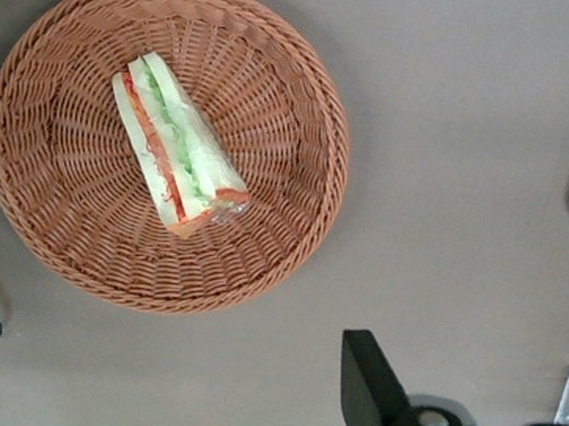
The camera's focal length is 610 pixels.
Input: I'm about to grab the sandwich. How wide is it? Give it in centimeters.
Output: 6.3 cm
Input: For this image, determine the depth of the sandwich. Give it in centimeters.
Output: 43.4 cm
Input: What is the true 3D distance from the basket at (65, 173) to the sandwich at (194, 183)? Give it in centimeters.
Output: 16.8 cm
